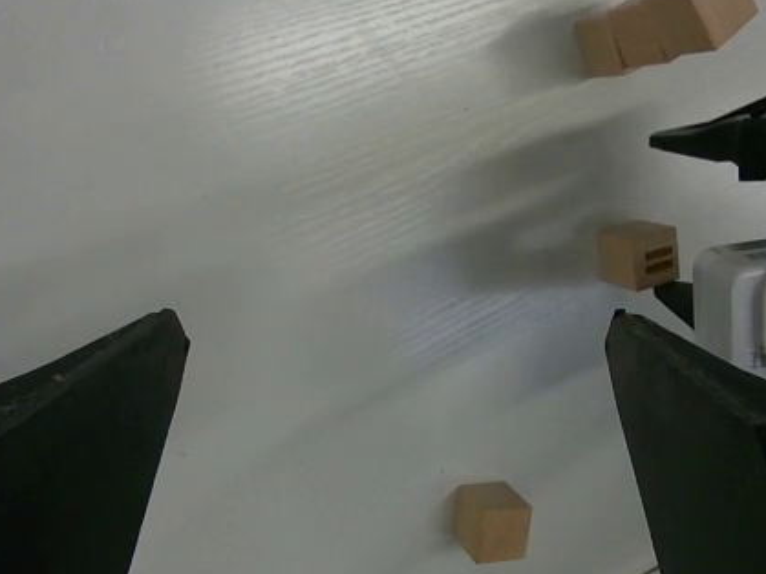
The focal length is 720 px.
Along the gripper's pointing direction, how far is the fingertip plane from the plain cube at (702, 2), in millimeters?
Close to 181 mm.
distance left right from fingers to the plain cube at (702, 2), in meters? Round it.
0.12 m to the right or so.
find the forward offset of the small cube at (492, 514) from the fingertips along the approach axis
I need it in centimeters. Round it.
About 5 cm.
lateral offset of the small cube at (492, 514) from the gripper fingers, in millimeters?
For the small cube at (492, 514): 43 mm to the right.
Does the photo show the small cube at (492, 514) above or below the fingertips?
In the photo, the small cube at (492, 514) is below the fingertips.
